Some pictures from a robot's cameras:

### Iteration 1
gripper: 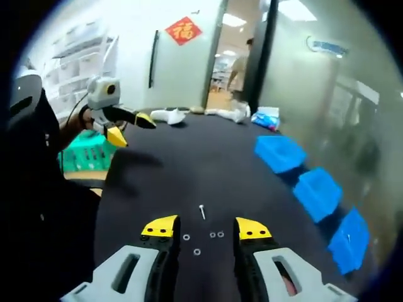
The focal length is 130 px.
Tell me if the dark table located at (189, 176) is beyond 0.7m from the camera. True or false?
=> False

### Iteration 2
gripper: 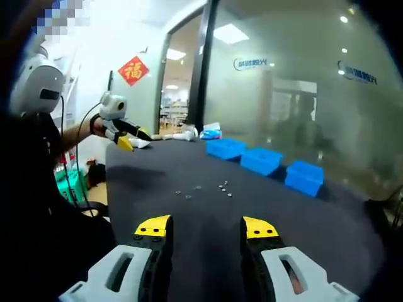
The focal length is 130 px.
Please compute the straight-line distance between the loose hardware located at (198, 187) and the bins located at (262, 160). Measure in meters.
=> 0.223m
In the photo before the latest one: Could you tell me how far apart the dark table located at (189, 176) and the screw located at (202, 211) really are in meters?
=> 0.089m
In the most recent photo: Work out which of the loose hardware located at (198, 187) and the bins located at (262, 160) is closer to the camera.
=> The loose hardware
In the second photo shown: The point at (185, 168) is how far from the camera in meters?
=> 0.408m
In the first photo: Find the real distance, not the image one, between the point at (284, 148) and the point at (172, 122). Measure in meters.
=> 0.409m
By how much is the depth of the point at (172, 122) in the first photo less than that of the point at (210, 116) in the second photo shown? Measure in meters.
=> 0.523m
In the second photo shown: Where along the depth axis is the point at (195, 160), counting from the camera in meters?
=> 0.478m
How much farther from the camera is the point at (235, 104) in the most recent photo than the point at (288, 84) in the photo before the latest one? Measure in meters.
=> 0.262m
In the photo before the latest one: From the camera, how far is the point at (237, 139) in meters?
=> 0.451m
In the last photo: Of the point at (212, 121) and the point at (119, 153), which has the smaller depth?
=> The point at (119, 153)
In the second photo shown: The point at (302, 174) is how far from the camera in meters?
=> 0.299m
